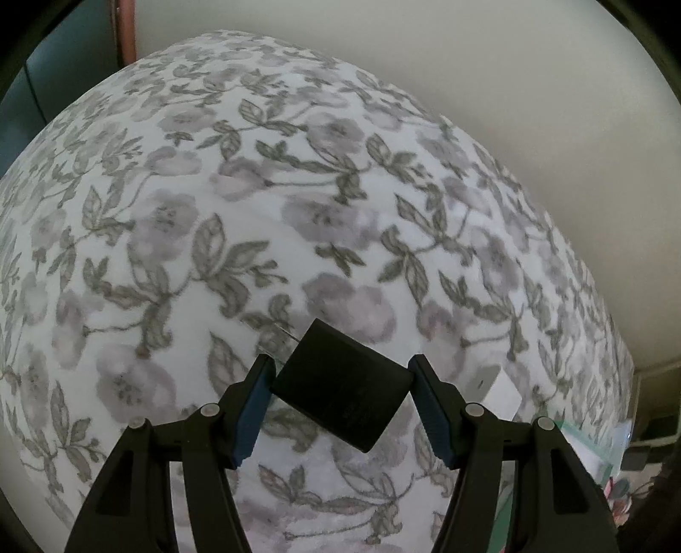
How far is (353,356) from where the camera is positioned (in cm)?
10.4

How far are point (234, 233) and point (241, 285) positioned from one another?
41 millimetres

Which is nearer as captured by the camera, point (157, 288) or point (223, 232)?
point (157, 288)

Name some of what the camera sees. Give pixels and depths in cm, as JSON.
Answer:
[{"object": "floral cloth", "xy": [298, 192], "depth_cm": 20.3}]

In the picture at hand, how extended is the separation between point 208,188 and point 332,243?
0.115 meters

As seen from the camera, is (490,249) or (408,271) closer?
(408,271)

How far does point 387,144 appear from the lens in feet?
0.822

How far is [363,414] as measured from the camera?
9.7 centimetres

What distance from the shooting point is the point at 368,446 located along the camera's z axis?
0.094 meters

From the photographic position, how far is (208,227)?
0.576 ft

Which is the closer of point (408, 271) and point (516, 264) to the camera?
point (408, 271)

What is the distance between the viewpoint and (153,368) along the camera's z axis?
0.448ft

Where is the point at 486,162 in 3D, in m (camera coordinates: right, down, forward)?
(0.208, -0.184, 0.294)

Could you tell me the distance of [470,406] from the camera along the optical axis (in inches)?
2.81

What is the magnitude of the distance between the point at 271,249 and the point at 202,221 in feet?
0.201

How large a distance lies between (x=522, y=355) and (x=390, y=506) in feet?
0.594

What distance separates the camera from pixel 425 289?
201 mm

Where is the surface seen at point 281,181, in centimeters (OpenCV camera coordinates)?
(-4.8, -9.3, 20.3)
